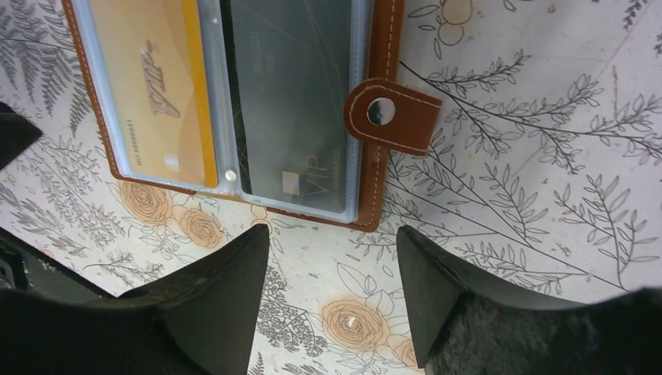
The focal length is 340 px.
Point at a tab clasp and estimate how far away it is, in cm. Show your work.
Position in the image: (390, 116)
Endpoints: (380, 144), (400, 85)
Size in the image = √((400 − 380)² + (144 − 85)²) = 62 px
Physical size ≈ 2.0 cm
Distance from the camera = focal length × physical size / size in the image = 340 × 2.0 / 62 = 11.0 cm
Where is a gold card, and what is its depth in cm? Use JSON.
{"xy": [155, 85], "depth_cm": 15.4}
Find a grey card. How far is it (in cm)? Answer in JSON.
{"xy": [292, 101], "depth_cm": 13.5}
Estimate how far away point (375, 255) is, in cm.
17.0
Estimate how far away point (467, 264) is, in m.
0.10
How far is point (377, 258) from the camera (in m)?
0.17
